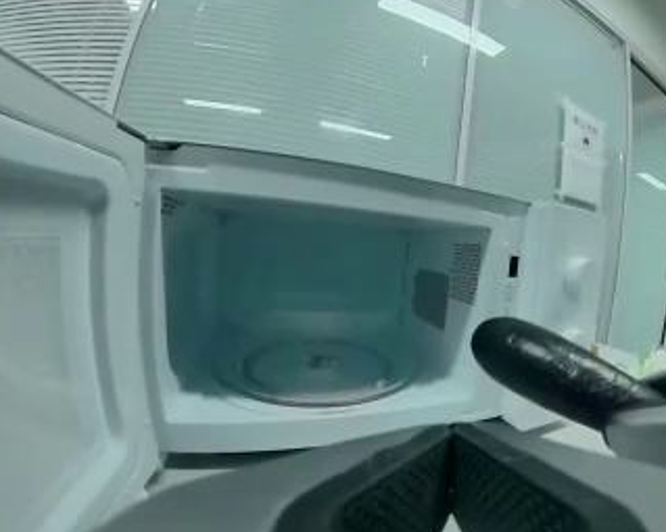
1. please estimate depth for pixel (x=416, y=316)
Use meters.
0.439 m
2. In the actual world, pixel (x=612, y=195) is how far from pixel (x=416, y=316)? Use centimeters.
146.8 cm
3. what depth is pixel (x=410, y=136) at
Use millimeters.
936 mm
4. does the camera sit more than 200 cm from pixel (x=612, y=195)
No
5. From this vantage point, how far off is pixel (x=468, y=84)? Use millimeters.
947 mm
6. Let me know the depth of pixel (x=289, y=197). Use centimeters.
24.2 cm
